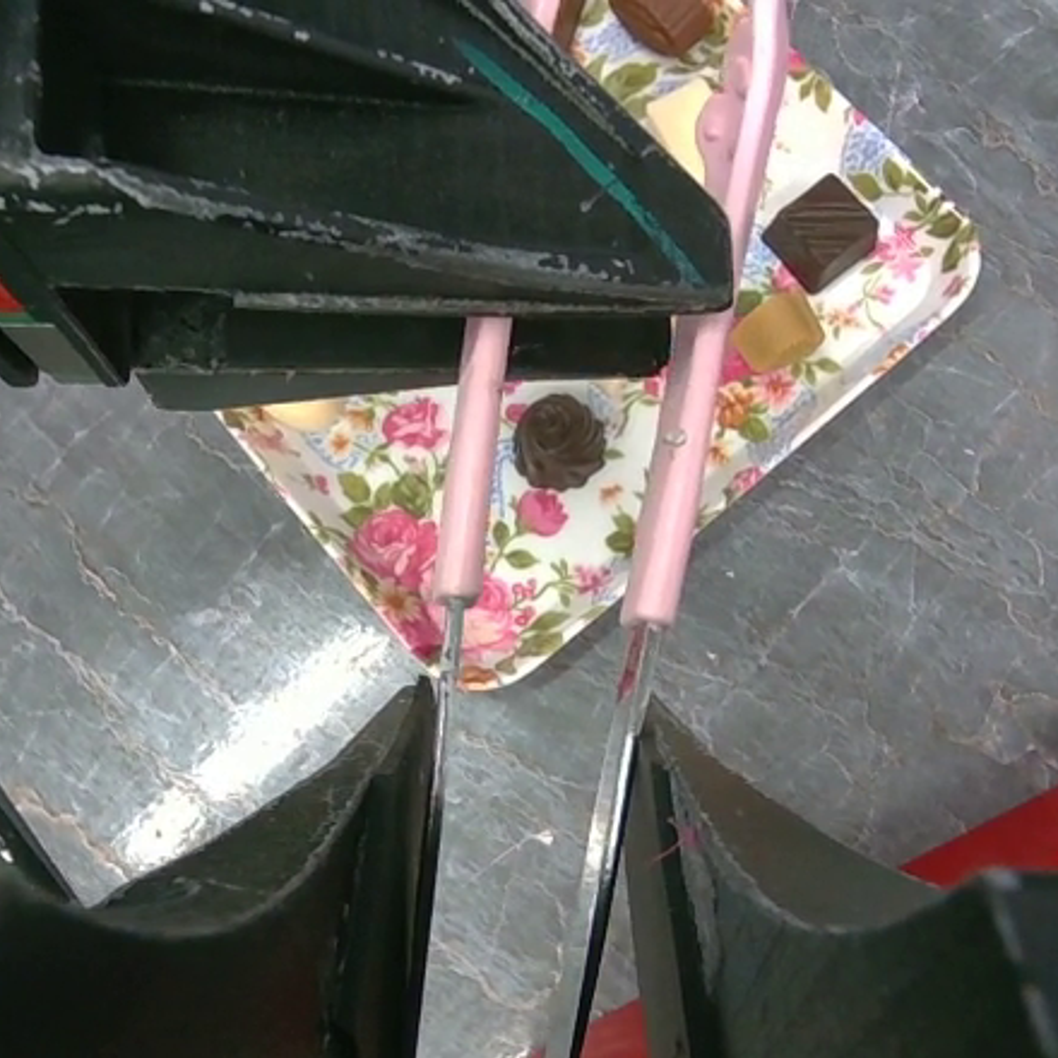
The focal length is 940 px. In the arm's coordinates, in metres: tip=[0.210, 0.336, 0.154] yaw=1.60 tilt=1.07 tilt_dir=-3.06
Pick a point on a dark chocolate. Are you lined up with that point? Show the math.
Dark chocolate: at (667, 37)
Going straight down, the gripper lands at: (571, 742)
Offset right in the image ≈ 0.034 m
Offset up in the image ≈ 0.222 m
Image right, in the arm's axes = (cos(yaw), sin(yaw)) = (cos(1.60), sin(1.60)) = (-0.029, 1.000)
Image up, in the arm's axes = (-sin(yaw), cos(yaw)) = (-1.000, -0.029)
Move = offset right * image right + offset up * image up = 0.034 * (-0.029, 1.000) + 0.222 * (-1.000, -0.029) = (-0.223, 0.028) m
Goal = tip + move = (0.210, 0.336) + (-0.223, 0.028) = (-0.013, 0.364) m
Distance to move = sqrt((-0.223)^2 + 0.028^2) = 0.225 m
Lined up (within 0.02 m)? 0.225 >= 0.02, so no
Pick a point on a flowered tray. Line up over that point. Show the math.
Flowered tray: at (357, 479)
Going straight down, the gripper lands at: (571, 742)
Offset right in the image ≈ -0.067 m
Offset up in the image ≈ 0.083 m
Image right, in the arm's axes = (cos(yaw), sin(yaw)) = (cos(1.60), sin(1.60)) = (-0.029, 1.000)
Image up, in the arm's axes = (-sin(yaw), cos(yaw)) = (-1.000, -0.029)
Move = offset right * image right + offset up * image up = -0.067 * (-0.029, 1.000) + 0.083 * (-1.000, -0.029) = (-0.081, -0.069) m
Goal = tip + move = (0.210, 0.336) + (-0.081, -0.069) = (0.129, 0.267) m
Distance to move = sqrt((-0.081)^2 + (-0.069)^2) = 0.106 m
Lined up before the move (within 0.02 m)? 0.106 >= 0.02, so no
